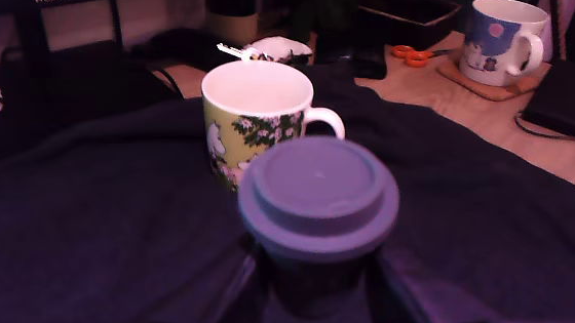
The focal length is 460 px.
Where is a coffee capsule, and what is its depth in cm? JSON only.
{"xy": [317, 200], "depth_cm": 9.4}
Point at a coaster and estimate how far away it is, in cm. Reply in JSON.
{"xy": [476, 81], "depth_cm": 54.6}
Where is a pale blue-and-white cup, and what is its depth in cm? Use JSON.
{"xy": [500, 41], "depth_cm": 51.0}
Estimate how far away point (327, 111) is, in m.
0.342
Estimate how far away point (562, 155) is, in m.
0.442
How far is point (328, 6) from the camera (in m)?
0.615
